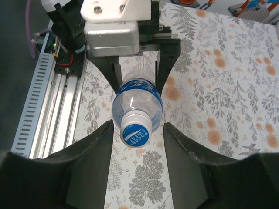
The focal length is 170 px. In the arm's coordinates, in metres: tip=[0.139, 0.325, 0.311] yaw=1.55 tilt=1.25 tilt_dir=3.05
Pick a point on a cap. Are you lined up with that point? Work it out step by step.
Cap: at (135, 132)
Going straight down, the gripper lands at: (137, 127)
Offset right in the image ≈ 0.000 m
Offset up in the image ≈ -0.003 m
Image right, in the arm's axes = (cos(yaw), sin(yaw)) = (cos(1.55), sin(1.55)) = (0.021, 1.000)
Image up, in the arm's axes = (-sin(yaw), cos(yaw)) = (-1.000, 0.021)
Move = offset right * image right + offset up * image up = 0.000 * (0.021, 1.000) + (-0.003) * (-1.000, 0.021) = (0.003, 0.000) m
Goal = tip + move = (0.139, 0.325) + (0.003, 0.000) = (0.142, 0.325) m
Length of the move = sqrt(0.003^2 + 0.000^2) = 0.003 m
Lined up (within 0.02 m)? 0.003 < 0.02, so yes
